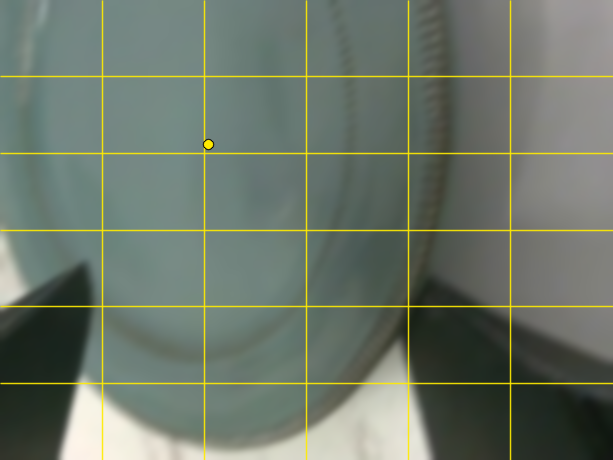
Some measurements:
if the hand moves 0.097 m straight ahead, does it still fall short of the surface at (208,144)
no
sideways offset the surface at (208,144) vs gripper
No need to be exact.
0.01 m left
